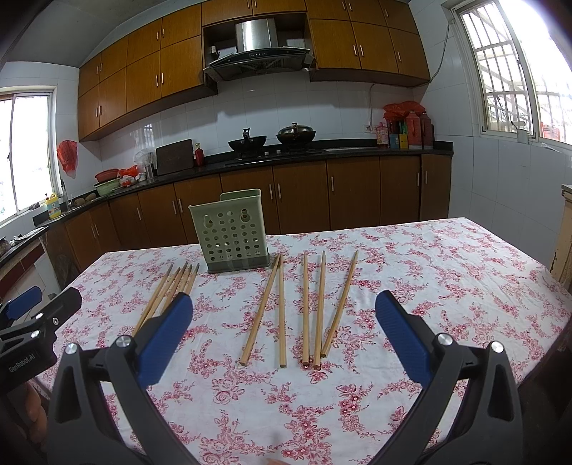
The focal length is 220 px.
<question>Quick one: depth of the pale green perforated utensil holder near (232,233) (m)? A rough figure will do. Answer in JSON.</question>
<answer>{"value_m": 0.4}</answer>
<question>Work out whether point (376,382) or point (398,141) is the more distant one. Answer in JSON.</question>
<answer>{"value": "point (398,141)"}</answer>
<question>please estimate depth for point (429,176)
Measure in m. A rough figure will do. Answer in JSON.</question>
<answer>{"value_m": 1.4}</answer>
<question>From the camera, how far is point (299,128) (m)? A rough figure will do. Answer in JSON.</question>
<answer>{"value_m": 1.5}</answer>
<question>Point (299,128) is how far from the pale green perforated utensil holder near (232,233) (m)? A rough figure will do. Answer in JSON.</question>
<answer>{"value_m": 1.4}</answer>
